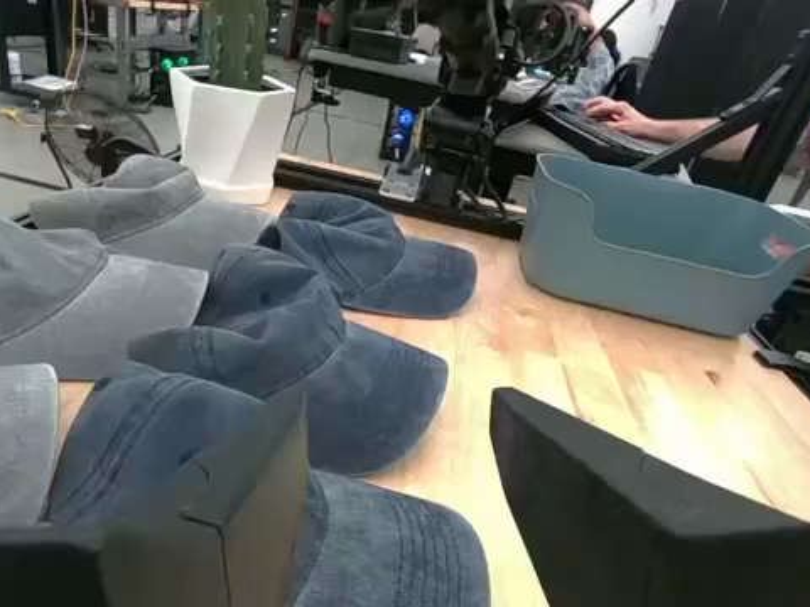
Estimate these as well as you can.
With the gripper at the image centre, which of its sides is less likely to bump the grey cap at <162, 221>, left or right?
=> Right
Which way in the image should the grey cap at <162, 221> be dragged so it ends up nearer the stitched brim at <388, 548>, left or right?
=> Right
Moving straight from the camera at a steady speed, which of the grey cap at <162, 221> or the stitched brim would be reached sooner?
=> The stitched brim
Cropping slivers off the image's lower edge, which object is lost sooner, the stitched brim or the grey cap at <162, 221>?
=> The stitched brim
